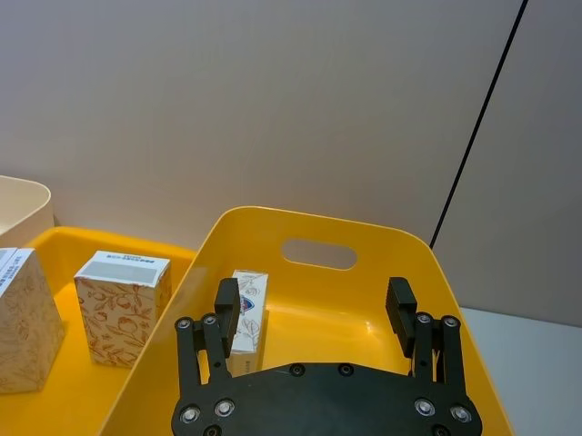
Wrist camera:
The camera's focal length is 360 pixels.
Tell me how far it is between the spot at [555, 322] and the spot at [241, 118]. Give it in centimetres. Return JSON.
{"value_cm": 45.5}

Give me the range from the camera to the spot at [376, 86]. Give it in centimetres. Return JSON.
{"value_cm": 33.5}

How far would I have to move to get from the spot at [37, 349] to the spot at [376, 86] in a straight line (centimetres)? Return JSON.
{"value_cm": 36.6}

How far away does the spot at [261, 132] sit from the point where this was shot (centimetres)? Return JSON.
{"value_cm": 37.1}

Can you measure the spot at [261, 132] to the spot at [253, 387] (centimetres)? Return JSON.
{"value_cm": 29.3}

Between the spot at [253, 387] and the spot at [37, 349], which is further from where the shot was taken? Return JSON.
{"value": "spot at [37, 349]"}

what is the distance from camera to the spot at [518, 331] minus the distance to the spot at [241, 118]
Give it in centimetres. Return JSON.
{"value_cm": 5.7}

